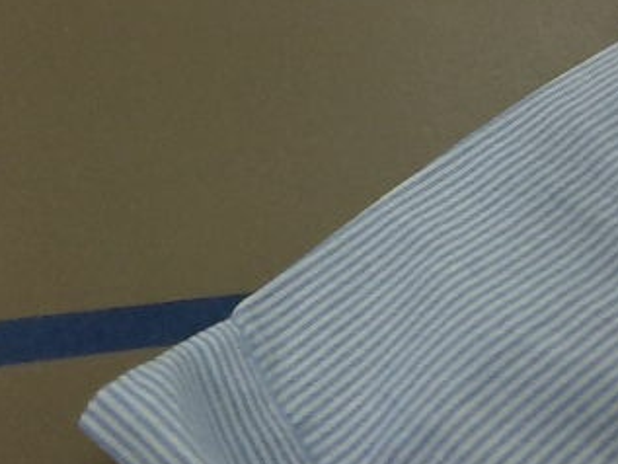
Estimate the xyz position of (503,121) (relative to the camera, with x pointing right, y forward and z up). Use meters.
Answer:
(0.049, 0.227, 0.028)

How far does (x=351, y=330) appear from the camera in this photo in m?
0.193

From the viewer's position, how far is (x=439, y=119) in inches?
8.88

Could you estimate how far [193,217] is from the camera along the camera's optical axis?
20.2cm

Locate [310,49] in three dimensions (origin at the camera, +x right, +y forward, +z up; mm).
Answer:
(1, 231, 47)

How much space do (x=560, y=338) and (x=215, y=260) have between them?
0.246 feet

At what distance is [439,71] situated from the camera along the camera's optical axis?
23.3 centimetres

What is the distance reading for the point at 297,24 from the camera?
234 millimetres

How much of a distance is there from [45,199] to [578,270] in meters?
0.119

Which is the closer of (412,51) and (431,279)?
(431,279)

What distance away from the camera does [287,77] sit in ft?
0.740

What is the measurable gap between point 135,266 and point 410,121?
77 millimetres

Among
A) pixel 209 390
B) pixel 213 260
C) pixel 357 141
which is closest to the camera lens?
pixel 209 390

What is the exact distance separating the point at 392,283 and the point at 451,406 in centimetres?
3.0

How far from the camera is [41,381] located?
0.181 metres

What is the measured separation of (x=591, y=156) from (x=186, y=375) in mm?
112

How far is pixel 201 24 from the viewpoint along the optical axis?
9.05 inches

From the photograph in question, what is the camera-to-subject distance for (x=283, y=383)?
7.27 inches

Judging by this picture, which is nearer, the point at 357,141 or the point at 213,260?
the point at 213,260

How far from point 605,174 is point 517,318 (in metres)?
0.047

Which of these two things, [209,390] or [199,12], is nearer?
[209,390]

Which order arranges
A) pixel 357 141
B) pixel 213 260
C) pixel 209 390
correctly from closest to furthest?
1. pixel 209 390
2. pixel 213 260
3. pixel 357 141

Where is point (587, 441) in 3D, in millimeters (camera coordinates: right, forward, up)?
(55, 183, -41)
